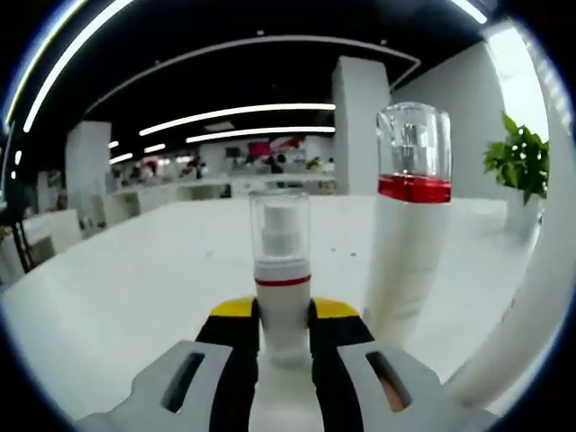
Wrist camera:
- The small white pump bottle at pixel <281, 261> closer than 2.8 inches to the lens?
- No.
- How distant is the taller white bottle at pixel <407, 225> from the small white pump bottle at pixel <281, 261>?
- 2.5 inches.
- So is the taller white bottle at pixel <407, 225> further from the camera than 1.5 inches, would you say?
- Yes.
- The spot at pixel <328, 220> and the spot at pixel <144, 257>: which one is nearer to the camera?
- The spot at pixel <144, 257>.
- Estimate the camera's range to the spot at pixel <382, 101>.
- 82.5 inches.
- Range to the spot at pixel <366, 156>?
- 90.0 inches.
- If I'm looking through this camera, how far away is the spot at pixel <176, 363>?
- 1.7 inches.
